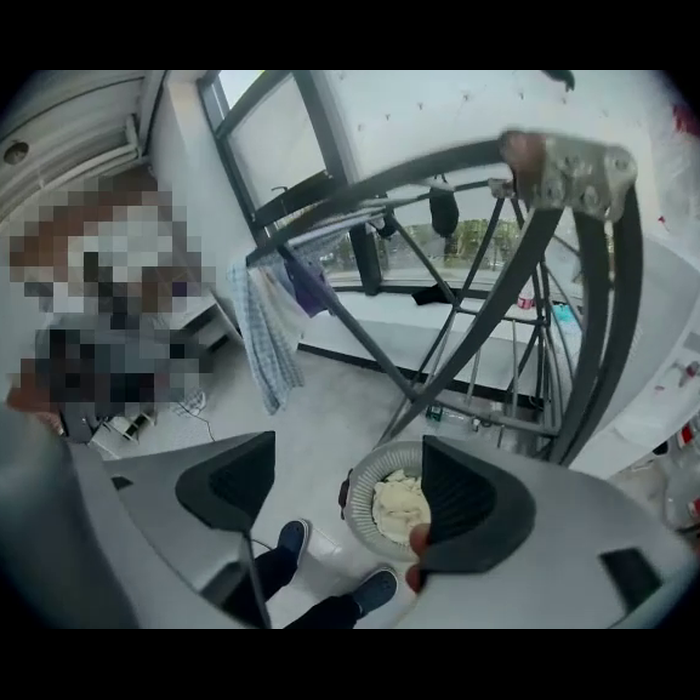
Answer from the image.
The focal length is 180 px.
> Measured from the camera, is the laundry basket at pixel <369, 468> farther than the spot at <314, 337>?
No.
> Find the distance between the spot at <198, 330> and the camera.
~189.4 centimetres.
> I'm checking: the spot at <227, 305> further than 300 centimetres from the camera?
No.
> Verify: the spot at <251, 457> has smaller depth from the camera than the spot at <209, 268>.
Yes.
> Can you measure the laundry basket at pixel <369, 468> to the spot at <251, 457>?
~57.9 centimetres.
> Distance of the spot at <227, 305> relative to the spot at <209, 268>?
~47.5 centimetres.
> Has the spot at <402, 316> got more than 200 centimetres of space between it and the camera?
No.
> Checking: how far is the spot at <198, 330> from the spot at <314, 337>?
~176.0 centimetres.
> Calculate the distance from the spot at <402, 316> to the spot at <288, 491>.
~97.8 centimetres.
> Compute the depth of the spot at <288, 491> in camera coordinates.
~70.5 centimetres.
